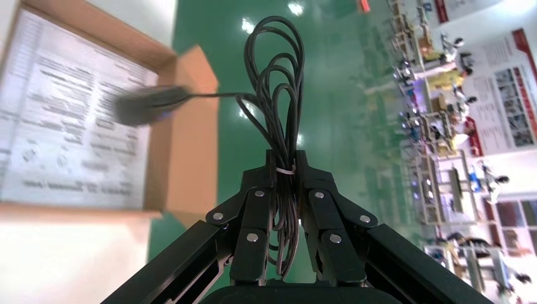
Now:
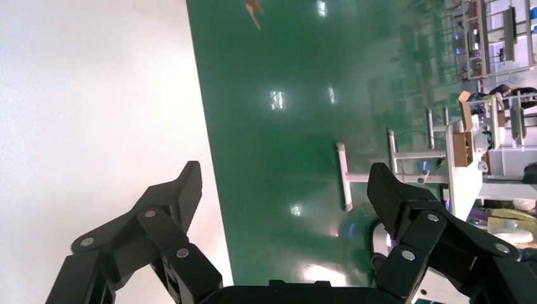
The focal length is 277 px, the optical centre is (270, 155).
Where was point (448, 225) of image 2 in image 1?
on the gripper
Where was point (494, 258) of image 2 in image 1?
on the gripper
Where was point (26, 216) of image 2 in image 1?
out of view
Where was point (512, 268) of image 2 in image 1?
on the gripper
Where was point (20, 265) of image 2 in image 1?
out of view
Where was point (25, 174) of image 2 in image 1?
out of view
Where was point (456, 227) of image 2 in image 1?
on the gripper
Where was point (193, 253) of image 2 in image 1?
on the gripper
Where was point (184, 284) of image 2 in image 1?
on the gripper
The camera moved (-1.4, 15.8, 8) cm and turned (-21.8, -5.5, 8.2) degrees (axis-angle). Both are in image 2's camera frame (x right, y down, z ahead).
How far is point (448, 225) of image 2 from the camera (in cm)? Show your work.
Match in image 1: it moves with the camera, so can't triangulate
Estimated depth ≈ 10.1 cm
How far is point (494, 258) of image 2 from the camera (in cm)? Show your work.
Match in image 1: it moves with the camera, so can't triangulate
Estimated depth ≈ 8.3 cm
